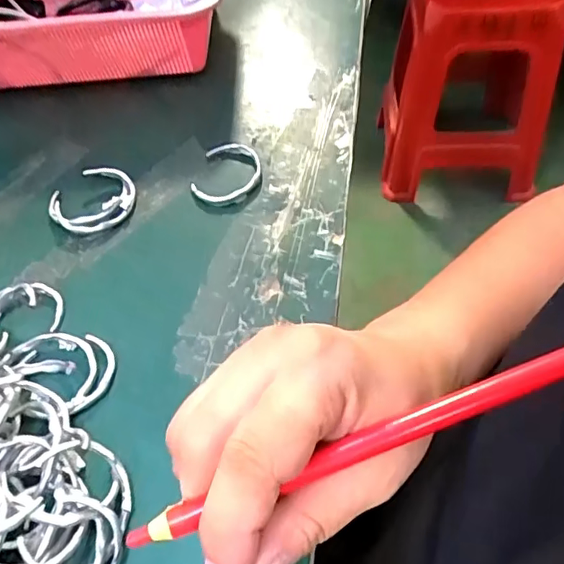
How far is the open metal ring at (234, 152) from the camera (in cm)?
45.2
